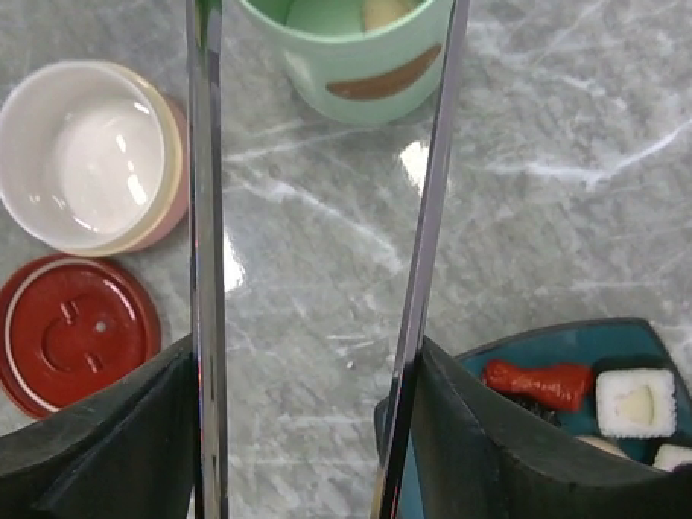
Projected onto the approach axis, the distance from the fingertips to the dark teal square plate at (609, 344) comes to 10.9 cm.
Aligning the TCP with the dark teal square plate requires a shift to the right.
